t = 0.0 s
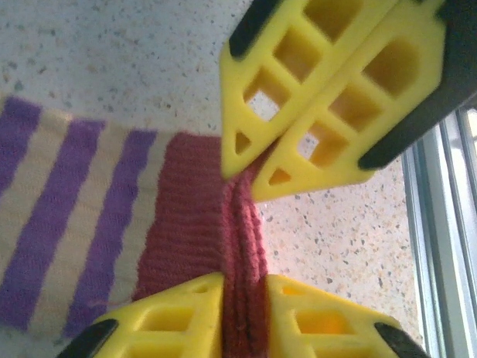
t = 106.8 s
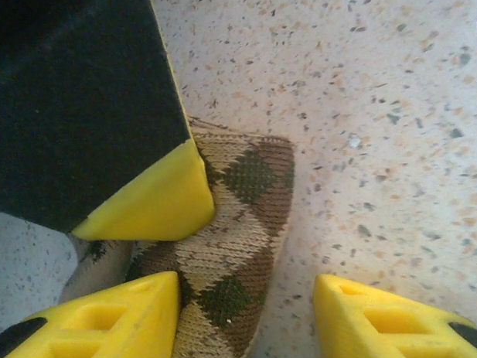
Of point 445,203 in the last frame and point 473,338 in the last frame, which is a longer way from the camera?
point 445,203 in the last frame
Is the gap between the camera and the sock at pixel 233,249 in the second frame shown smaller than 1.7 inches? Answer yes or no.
no
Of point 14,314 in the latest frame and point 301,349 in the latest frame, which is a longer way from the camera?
point 14,314 in the latest frame
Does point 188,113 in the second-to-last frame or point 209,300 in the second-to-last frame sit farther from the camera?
point 188,113 in the second-to-last frame
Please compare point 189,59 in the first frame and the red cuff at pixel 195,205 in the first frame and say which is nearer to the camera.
red cuff at pixel 195,205 in the first frame
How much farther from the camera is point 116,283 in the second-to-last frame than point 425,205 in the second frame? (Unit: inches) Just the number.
0.9
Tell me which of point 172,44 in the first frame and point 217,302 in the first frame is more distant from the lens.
point 172,44 in the first frame
